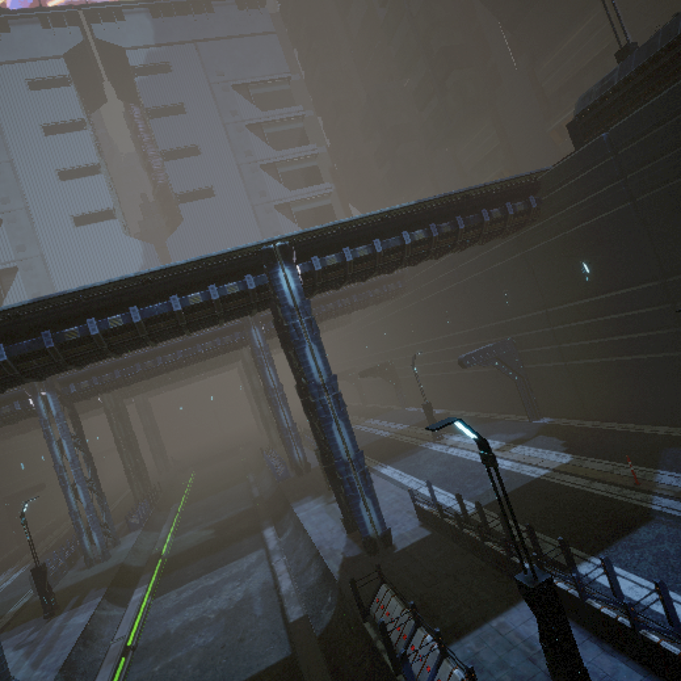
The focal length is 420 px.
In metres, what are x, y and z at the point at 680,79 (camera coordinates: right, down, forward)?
(10.99, -8.46, 13.64)

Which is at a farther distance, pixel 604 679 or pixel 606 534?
pixel 606 534

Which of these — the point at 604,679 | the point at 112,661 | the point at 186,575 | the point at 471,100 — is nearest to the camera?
the point at 604,679

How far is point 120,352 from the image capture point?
15.6 meters

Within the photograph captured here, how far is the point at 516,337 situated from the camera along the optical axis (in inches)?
947

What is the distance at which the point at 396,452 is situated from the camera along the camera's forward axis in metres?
27.6

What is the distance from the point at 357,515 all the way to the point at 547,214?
15672 millimetres

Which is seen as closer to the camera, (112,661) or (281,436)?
(112,661)

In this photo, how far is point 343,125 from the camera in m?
61.3

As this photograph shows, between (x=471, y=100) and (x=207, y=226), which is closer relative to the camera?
(x=471, y=100)

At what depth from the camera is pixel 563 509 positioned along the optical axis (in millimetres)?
14116

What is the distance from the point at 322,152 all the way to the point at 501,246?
48697mm

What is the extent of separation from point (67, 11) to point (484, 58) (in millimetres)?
52807

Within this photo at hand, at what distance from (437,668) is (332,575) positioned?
7.18 m

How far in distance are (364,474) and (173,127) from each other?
186 ft

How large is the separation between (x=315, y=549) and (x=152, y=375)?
685 inches

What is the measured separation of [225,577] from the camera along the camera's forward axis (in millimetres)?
20520

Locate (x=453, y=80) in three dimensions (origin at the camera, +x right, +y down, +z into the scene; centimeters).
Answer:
(1057, -2436, 3926)

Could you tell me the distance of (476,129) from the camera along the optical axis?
41386 mm

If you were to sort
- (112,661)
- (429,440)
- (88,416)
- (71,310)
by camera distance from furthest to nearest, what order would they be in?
(88,416) → (429,440) → (112,661) → (71,310)

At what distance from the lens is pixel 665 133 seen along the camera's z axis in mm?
14120

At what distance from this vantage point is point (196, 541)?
27397 millimetres

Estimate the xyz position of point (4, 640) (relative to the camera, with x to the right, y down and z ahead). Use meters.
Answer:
(-15.55, 13.90, 19.38)
